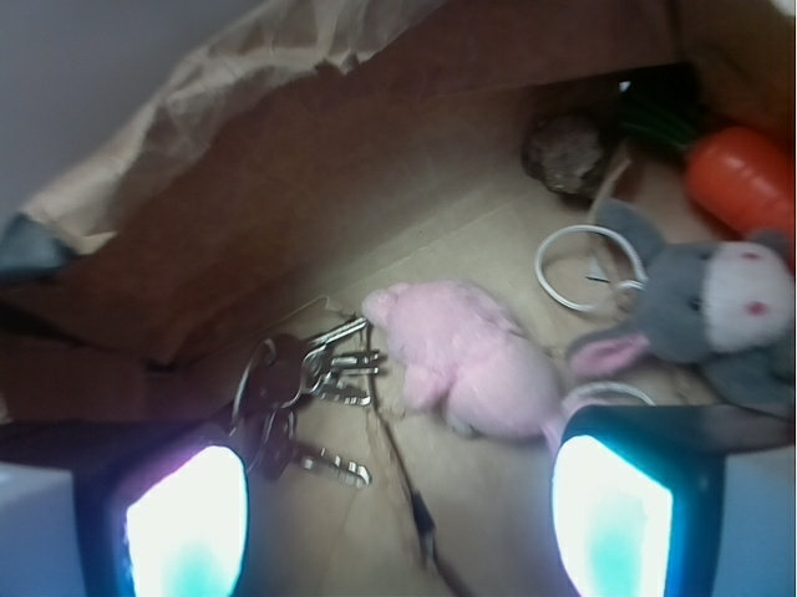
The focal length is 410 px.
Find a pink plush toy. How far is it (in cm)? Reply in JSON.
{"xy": [467, 361], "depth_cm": 13.0}
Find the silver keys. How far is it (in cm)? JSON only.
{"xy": [305, 387], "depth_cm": 17.1}
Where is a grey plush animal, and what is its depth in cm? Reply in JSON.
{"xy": [716, 305], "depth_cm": 10.4}
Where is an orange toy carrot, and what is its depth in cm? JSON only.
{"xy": [747, 180], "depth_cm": 11.8}
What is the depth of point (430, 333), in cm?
13.4
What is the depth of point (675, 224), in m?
0.15
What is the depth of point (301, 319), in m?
0.18
